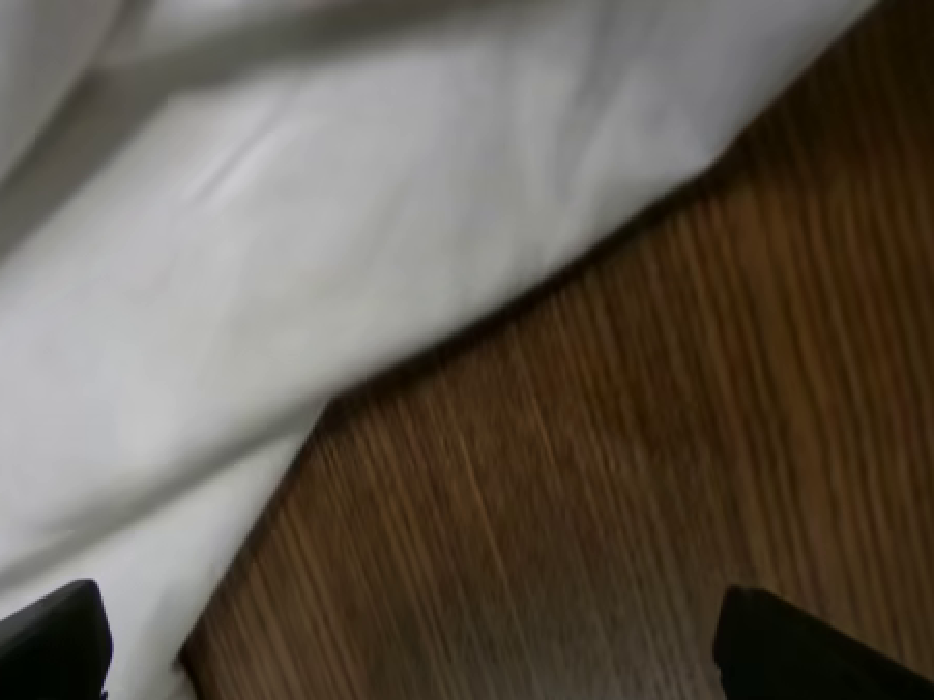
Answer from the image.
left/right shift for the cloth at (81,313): left: 6.1 centimetres
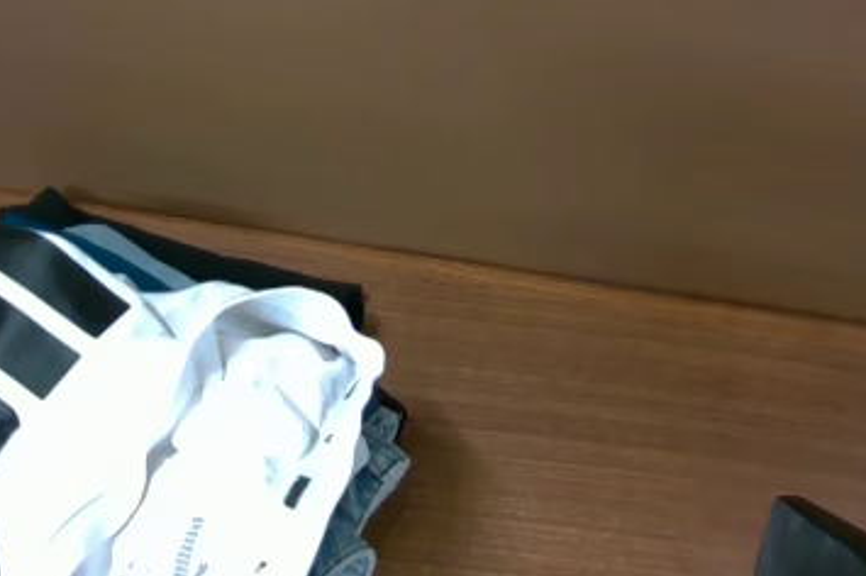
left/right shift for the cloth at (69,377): left: 11.9 centimetres
